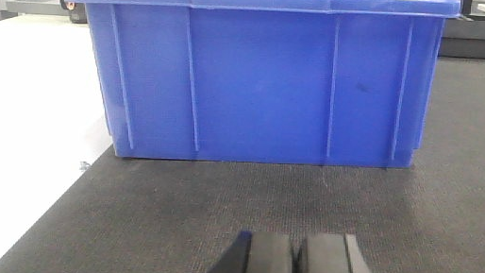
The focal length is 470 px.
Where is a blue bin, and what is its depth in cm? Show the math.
Pixel: (258, 63)
Opposite edges: (96, 58), (433, 70)
Span in the image = √((433 − 96)² + (70 − 58)²) = 337 px
Real span ≈ 32.0 cm
Distance from the camera = focal length × real span ÷ span in the image = 470 × 32.0 ÷ 337 = 44.6 cm
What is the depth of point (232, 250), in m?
0.11
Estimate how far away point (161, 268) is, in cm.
32.7
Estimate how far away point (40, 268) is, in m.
0.33
